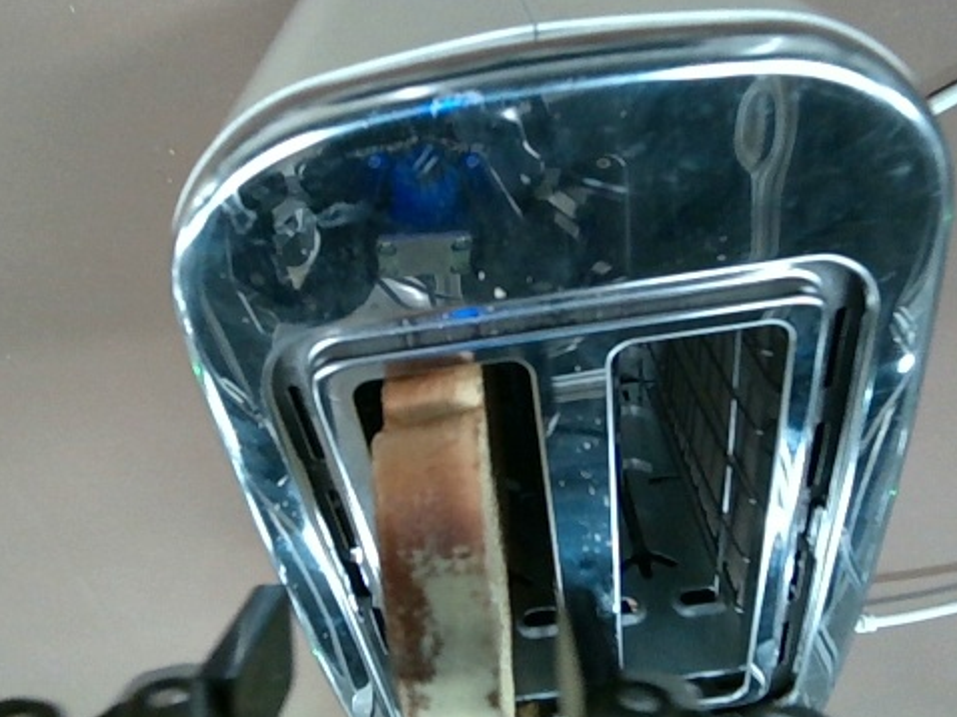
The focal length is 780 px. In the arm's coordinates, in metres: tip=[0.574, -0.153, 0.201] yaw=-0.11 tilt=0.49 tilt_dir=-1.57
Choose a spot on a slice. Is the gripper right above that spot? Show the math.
Slice: at (429, 691)
Going straight down, the gripper lands at: (430, 627)
Gap right in the picture ≈ -0.001 m
Gap up in the picture ≈ -0.003 m
Picture right, in the arm's axes = (cos(yaw), sin(yaw)) = (cos(-0.11), sin(-0.11)) = (0.994, -0.110)
Picture up, in the arm's axes = (-sin(yaw), cos(yaw)) = (0.110, 0.994)
Move = gap right · picture right + gap up · picture up = -0.001 · (0.994, -0.110) + (-0.003) · (0.110, 0.994) = (-0.001, -0.003) m
Goal = tip + move = (0.574, -0.153) + (-0.001, -0.003) = (0.573, -0.156) m
Distance to move = √((-0.001)² + (-0.003)²) = 0.003 m
Lined up (within 0.02 m)? 0.003 < 0.02, so yes
